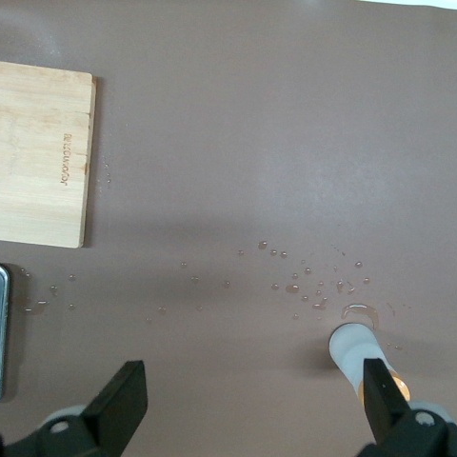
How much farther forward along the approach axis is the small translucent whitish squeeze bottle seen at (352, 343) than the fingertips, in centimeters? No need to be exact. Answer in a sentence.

Ignoring sideways offset, the small translucent whitish squeeze bottle seen at (352, 343) is ahead of the fingertips along the approach axis by 34 centimeters.

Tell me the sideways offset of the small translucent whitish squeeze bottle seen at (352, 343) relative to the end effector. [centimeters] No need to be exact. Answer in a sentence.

The left-right offset of the small translucent whitish squeeze bottle seen at (352, 343) with respect to the end effector is 12 centimeters right.

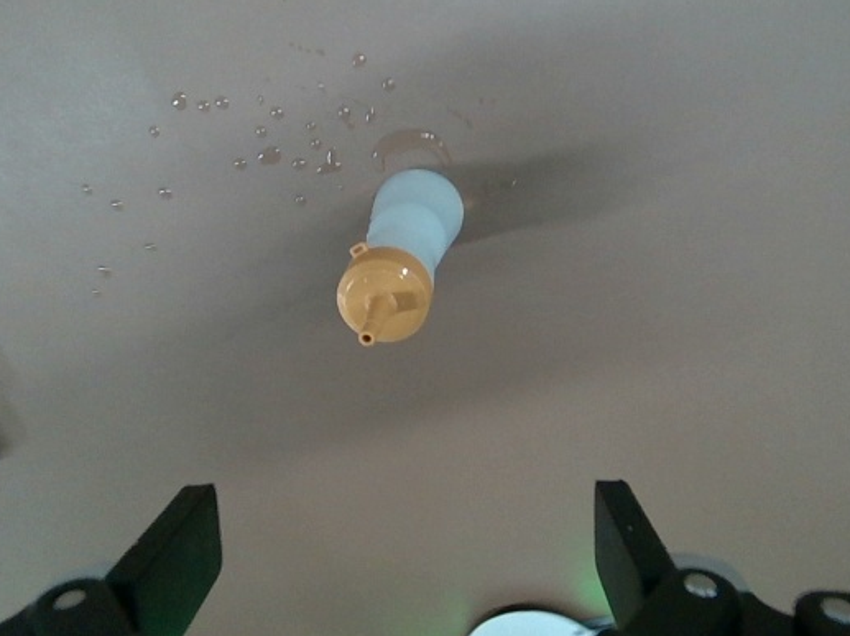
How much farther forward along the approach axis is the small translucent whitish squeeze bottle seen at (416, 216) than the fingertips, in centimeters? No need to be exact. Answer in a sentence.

Ignoring sideways offset, the small translucent whitish squeeze bottle seen at (416, 216) is ahead of the fingertips along the approach axis by 27 centimeters.

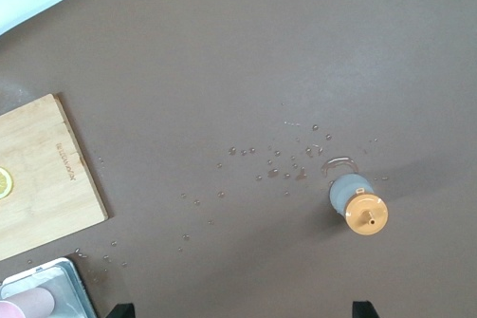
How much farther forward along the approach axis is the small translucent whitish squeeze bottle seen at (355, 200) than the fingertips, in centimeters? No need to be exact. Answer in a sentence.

Ignoring sideways offset, the small translucent whitish squeeze bottle seen at (355, 200) is ahead of the fingertips along the approach axis by 30 centimeters.

